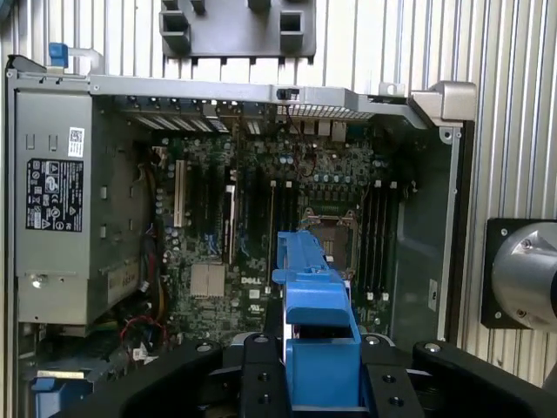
Give the depth of pixel (335, 392) relative to the camera. In cm, please. 10.2 centimetres.
If you measured from the camera, would pixel (455, 267) or pixel (516, 320) be closer? Pixel (455, 267) is closest.
how far away is pixel (446, 219) from the camera in this shot
In cm, please. The depth is 32.3 centimetres.
Tell me if pixel (145, 192) is farther away than pixel (428, 301). Yes.
Please report the distance between the lens and pixel (511, 36). In cm, please. It's about 46.7 centimetres away.
What's the length of the vector from pixel (516, 320) to pixel (446, 219), in cm? They're about 29.3 centimetres apart.
Find the distance between pixel (428, 301) and pixel (511, 36). In cm, please. Approximately 38.6 centimetres.
